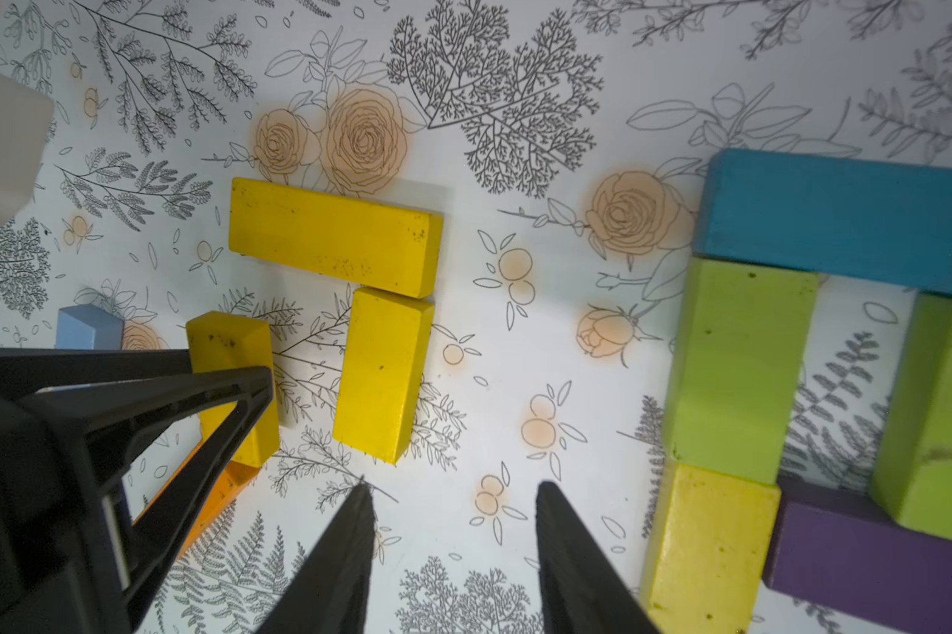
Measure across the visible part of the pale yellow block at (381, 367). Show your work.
Actual size ≈ 6.1 cm
Edges: (366, 452), (395, 294)
Size in pixels = √((395 - 366)² + (452 - 294)²) = 161 px
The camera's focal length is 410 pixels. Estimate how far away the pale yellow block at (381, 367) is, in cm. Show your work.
Distance from the camera = focal length · actual size / size in pixels = 410 · 6.1 / 161 = 15.5 cm
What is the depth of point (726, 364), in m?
0.12
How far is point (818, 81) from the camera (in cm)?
12.0
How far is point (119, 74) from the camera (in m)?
0.20
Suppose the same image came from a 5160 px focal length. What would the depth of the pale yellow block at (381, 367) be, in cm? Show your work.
Distance from the camera = focal length · actual size / size in pixels = 5160 · 6.1 / 161 = 195.5 cm
